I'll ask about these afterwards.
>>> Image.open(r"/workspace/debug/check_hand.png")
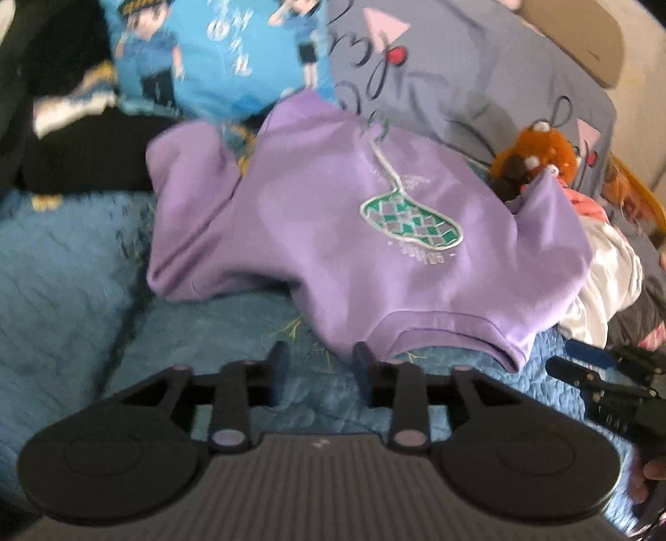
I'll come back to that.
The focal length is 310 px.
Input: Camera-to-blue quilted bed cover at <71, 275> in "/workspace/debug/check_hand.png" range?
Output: 8.3 in
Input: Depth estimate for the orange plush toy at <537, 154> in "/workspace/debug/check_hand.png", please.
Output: 18.1 in
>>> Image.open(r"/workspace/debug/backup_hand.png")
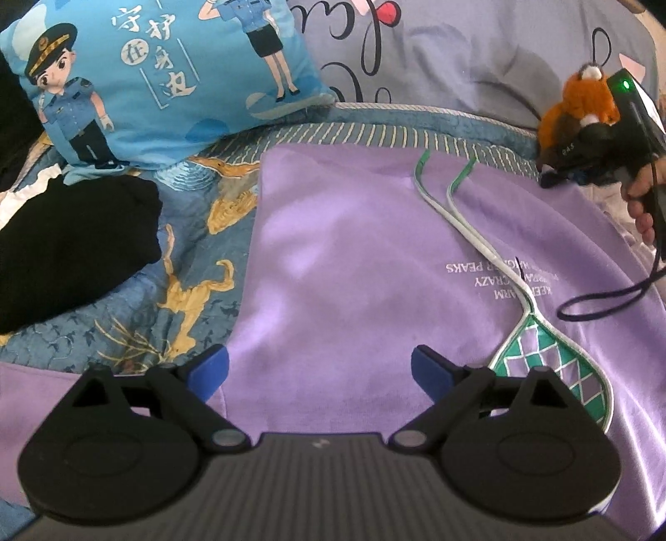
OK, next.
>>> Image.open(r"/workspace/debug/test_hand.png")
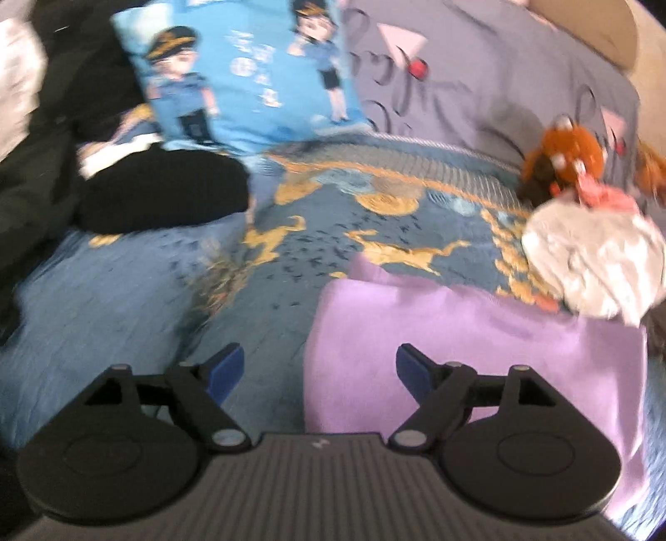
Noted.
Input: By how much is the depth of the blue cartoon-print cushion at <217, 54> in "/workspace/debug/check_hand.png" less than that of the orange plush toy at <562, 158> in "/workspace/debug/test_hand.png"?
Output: 3.0 in
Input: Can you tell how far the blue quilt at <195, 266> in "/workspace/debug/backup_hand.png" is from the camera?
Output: 11.7 in
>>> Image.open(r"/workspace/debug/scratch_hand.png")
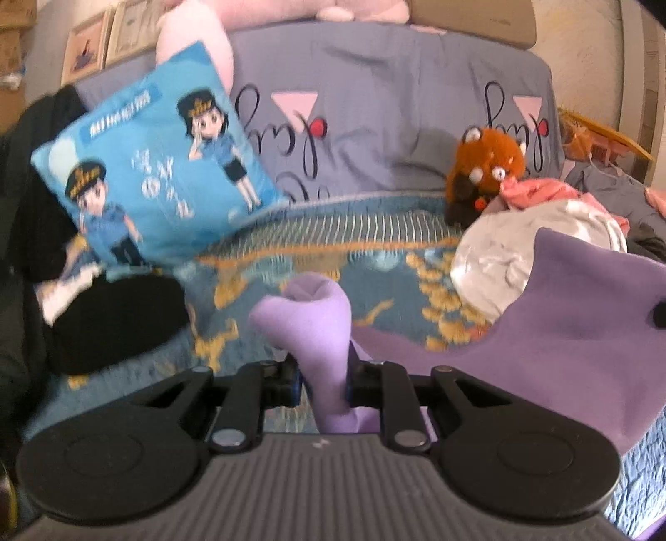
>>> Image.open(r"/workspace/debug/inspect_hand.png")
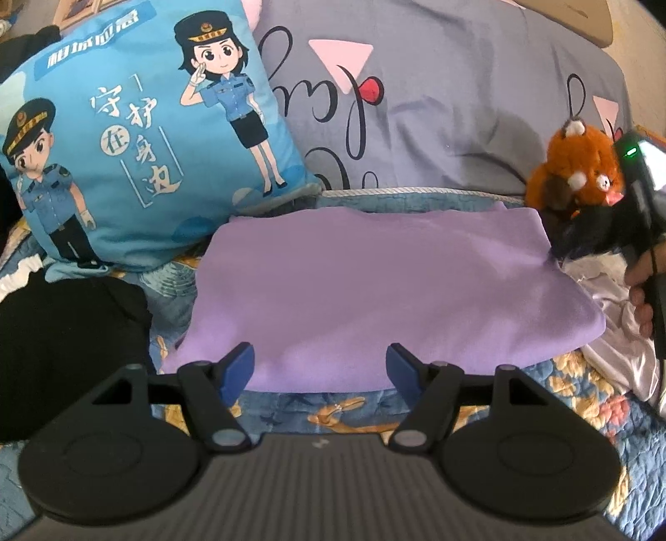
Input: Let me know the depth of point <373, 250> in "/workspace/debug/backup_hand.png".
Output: 8.8 in
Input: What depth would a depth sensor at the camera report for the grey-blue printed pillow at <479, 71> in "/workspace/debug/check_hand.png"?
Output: 20.1 in
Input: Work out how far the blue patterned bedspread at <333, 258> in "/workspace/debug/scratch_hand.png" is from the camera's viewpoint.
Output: 21.2 in
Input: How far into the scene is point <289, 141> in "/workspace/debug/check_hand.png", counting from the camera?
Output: 16.1 in
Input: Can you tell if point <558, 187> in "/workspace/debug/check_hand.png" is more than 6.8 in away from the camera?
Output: Yes
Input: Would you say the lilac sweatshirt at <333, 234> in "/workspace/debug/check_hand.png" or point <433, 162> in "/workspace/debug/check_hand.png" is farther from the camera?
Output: Point <433, 162> in "/workspace/debug/check_hand.png"
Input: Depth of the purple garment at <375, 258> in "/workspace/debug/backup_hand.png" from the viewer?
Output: 8.6 in
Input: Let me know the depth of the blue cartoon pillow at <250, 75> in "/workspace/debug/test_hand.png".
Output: 17.1 in
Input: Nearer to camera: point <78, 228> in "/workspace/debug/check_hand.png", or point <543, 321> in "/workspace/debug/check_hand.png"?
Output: Point <78, 228> in "/workspace/debug/check_hand.png"
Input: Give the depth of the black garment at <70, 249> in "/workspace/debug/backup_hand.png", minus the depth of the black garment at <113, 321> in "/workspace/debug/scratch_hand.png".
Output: -7.0 in
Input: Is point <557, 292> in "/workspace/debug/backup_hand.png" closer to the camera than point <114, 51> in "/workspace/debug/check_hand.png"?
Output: Yes
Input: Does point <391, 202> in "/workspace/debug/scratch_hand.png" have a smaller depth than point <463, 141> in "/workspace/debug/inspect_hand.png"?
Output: No
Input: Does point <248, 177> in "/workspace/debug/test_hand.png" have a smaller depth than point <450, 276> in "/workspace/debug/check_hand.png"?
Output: No
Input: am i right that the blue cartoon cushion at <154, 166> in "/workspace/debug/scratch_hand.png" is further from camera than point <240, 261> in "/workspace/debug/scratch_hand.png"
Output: No
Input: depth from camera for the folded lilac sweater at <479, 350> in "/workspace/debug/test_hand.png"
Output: 9.4 in
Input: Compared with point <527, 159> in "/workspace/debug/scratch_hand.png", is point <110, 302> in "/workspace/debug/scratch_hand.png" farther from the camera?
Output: No
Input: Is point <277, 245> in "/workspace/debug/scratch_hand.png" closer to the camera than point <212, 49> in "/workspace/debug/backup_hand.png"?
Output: No
